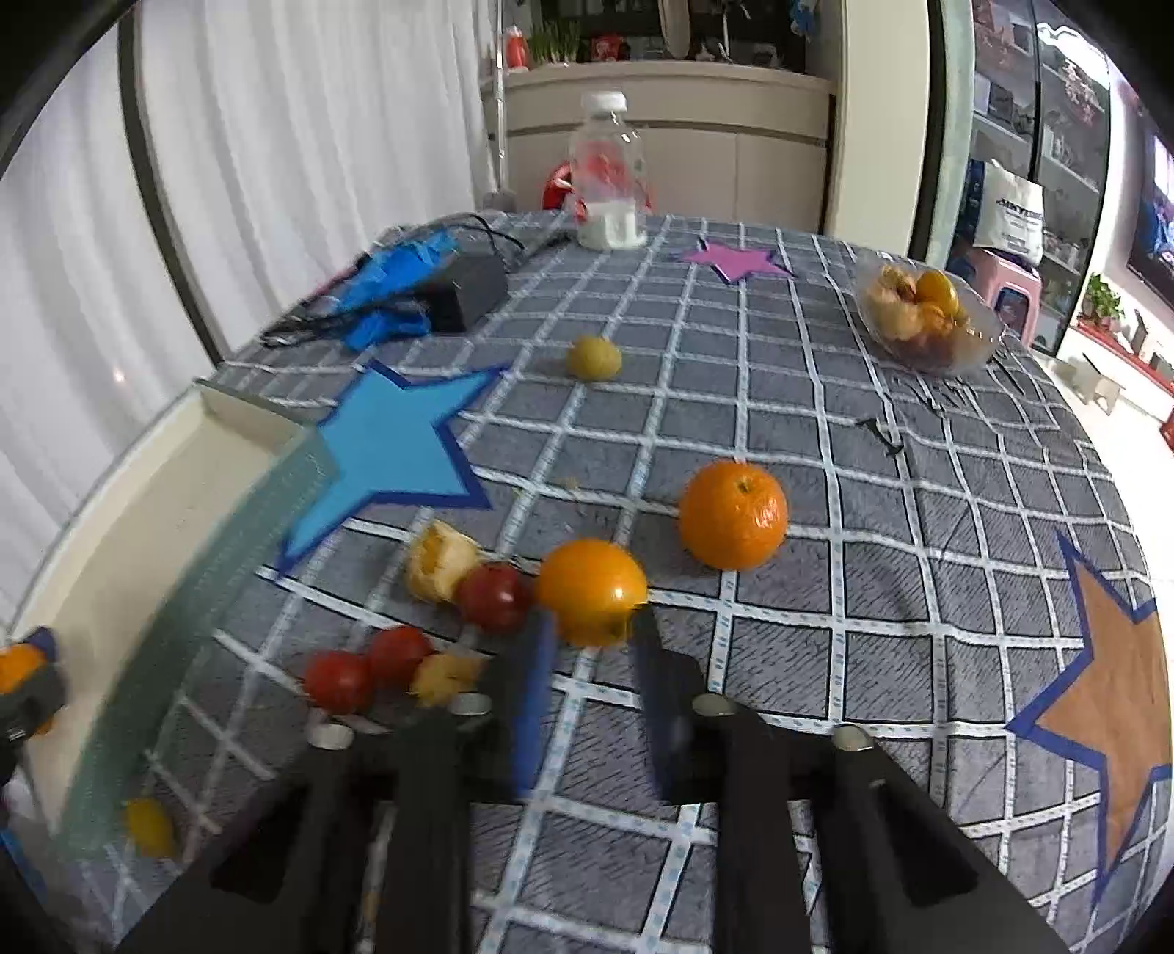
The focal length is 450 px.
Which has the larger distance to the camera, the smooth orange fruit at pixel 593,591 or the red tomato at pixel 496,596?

Looks like the red tomato.

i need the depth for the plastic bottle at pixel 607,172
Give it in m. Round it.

About 0.33 m.

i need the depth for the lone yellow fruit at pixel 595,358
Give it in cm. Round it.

I'd estimate 23 cm.

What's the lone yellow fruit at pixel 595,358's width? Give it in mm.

roughly 30 mm

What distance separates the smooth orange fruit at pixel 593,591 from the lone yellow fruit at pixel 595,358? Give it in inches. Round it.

About 6 in.

